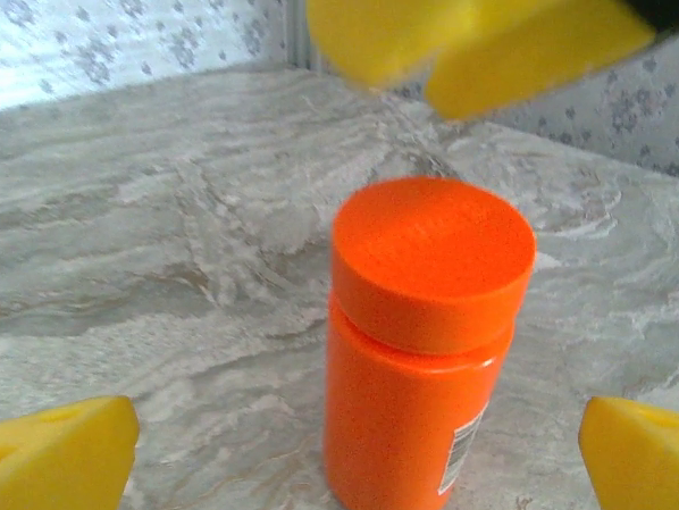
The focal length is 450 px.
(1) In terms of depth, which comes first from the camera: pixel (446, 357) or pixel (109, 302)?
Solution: Pixel (446, 357)
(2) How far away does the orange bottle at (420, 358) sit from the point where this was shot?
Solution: 10.8 cm
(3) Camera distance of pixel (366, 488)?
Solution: 14.6 cm
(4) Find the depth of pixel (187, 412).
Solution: 19.3 cm
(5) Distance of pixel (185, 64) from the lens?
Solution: 59.3 cm
